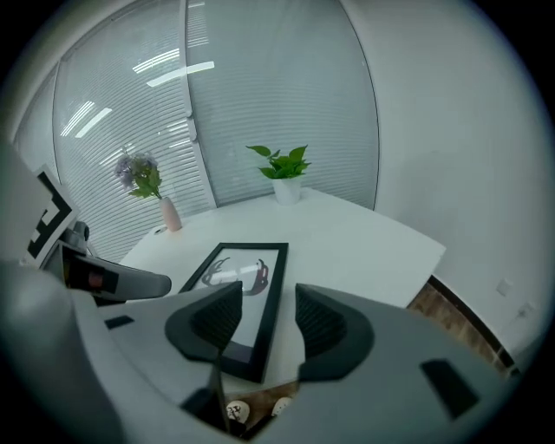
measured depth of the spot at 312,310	7.3 cm.
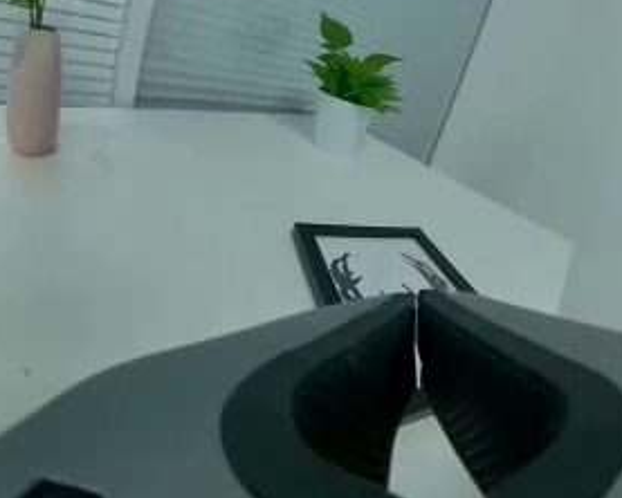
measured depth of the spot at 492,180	115.9 cm.
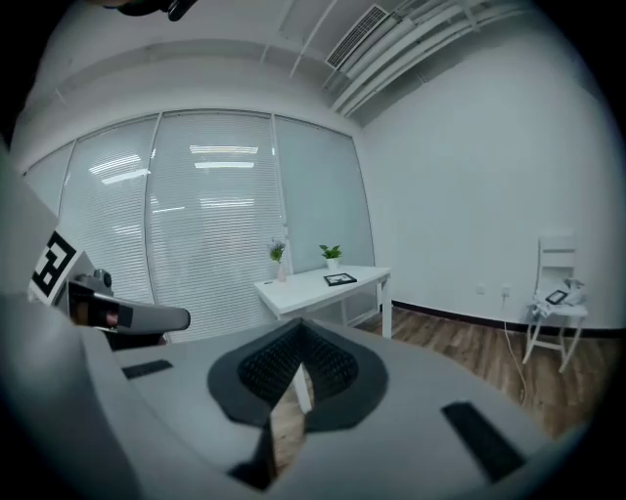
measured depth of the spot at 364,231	166.8 cm.
